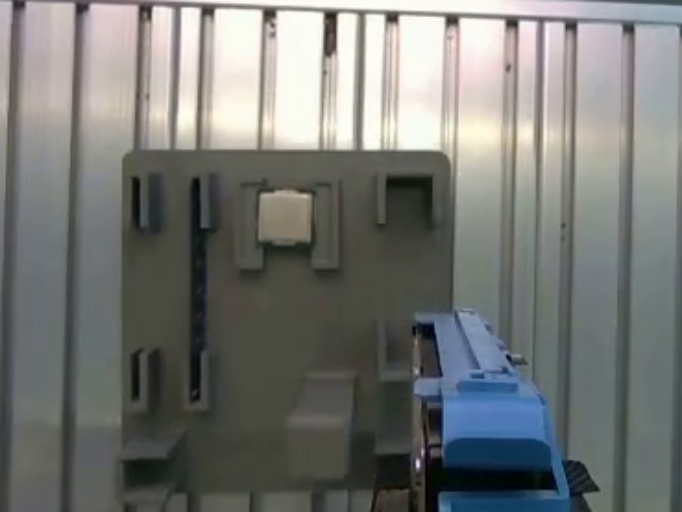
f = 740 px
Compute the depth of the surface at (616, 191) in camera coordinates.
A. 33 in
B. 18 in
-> B
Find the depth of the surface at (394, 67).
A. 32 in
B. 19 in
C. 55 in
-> B
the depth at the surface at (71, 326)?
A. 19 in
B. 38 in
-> A
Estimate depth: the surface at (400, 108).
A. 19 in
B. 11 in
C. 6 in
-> A
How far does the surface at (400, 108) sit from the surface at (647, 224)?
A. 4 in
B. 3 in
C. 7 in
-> C
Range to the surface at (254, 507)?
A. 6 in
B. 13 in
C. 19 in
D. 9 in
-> C
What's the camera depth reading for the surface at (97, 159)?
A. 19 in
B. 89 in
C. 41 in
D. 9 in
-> A
